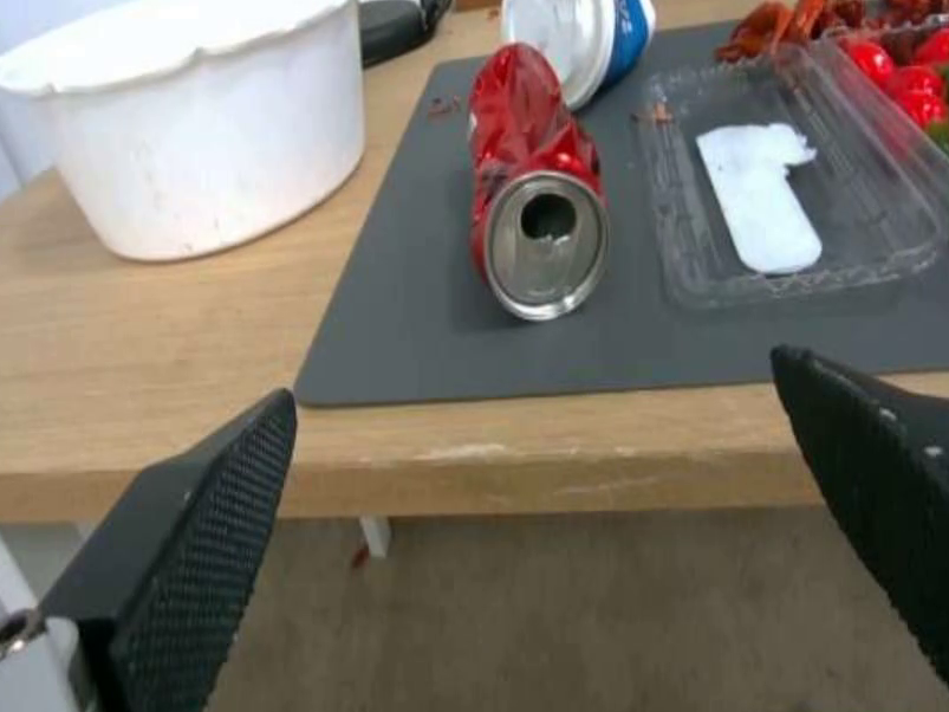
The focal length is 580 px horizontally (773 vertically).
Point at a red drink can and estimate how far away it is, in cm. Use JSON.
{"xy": [532, 191], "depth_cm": 23.4}
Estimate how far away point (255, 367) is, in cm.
28.0
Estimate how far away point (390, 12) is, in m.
0.646
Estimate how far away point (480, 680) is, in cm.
95.5
